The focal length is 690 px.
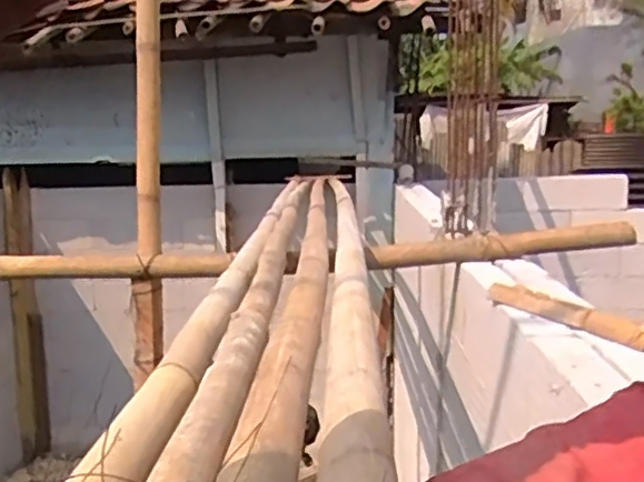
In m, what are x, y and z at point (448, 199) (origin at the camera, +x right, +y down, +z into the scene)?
(0.384, -0.127, 2.126)

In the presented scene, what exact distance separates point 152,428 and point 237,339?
22.0cm

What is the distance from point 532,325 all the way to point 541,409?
15.0 cm

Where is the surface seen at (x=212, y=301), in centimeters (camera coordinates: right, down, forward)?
(-16.5, 9.2, 103.9)

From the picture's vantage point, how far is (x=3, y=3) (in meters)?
0.271

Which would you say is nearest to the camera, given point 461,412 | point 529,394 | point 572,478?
point 572,478

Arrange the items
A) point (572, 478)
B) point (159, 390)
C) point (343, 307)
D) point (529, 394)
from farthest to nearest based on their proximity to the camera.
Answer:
point (529, 394), point (343, 307), point (159, 390), point (572, 478)

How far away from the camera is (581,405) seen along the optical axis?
85.6 centimetres

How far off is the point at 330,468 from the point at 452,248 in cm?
133.6

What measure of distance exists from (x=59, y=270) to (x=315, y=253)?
29.89 inches

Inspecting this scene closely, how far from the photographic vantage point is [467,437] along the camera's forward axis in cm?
190.7

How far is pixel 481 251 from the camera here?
175.8cm

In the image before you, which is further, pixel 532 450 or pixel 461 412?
pixel 461 412

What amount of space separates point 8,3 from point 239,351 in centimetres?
55.3

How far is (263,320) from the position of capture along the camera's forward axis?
909 millimetres

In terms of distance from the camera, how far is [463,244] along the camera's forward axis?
1.770m

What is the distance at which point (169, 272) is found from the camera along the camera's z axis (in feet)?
5.761

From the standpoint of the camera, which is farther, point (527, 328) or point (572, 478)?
point (527, 328)

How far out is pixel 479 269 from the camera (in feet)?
5.668

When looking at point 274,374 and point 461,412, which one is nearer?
point 274,374

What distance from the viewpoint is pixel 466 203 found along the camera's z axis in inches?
83.15

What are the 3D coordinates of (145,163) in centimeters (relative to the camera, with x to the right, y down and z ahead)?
(-46.1, -20.1, 178.2)

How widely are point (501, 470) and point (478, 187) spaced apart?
1617 mm
